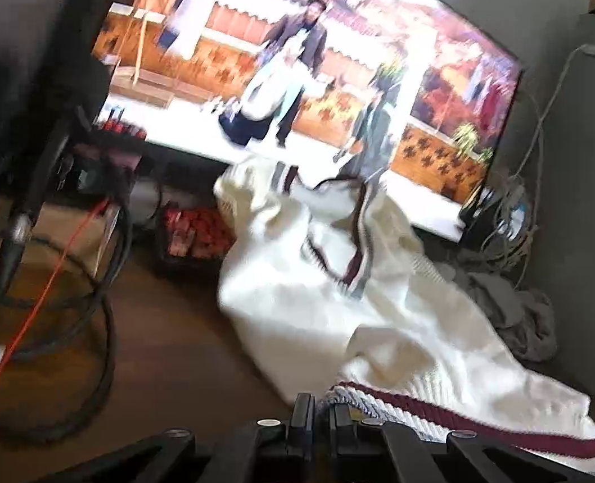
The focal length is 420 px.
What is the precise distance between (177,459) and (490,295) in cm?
56.7

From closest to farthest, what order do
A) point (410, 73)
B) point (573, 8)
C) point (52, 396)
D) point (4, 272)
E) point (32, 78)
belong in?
point (52, 396), point (4, 272), point (32, 78), point (410, 73), point (573, 8)

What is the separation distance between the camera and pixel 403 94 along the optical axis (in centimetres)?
55.1

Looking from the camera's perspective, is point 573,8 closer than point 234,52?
No

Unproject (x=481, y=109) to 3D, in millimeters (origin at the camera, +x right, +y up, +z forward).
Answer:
(284, 218, 599)

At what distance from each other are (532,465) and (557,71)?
86.4cm

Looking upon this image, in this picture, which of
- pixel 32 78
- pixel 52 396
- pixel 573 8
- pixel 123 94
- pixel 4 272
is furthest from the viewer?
pixel 573 8

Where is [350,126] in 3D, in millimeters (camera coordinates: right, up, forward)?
(67, 153, 540)

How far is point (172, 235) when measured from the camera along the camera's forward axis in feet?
1.338

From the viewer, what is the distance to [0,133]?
28.3 cm

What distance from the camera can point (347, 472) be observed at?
0.303 ft

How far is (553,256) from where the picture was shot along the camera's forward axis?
613mm

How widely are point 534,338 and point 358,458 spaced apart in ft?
1.799

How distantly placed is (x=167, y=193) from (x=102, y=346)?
0.287 m

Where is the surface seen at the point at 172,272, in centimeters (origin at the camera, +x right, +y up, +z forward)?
(-11.9, -2.7, 39.1)

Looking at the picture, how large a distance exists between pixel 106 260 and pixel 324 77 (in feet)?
1.122

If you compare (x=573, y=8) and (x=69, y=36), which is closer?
(x=69, y=36)

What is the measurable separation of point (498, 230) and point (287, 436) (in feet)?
2.209

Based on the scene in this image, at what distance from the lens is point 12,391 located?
0.172m

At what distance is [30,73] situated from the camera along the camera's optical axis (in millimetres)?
297

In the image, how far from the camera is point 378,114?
0.549 m

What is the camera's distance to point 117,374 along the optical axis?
0.734ft
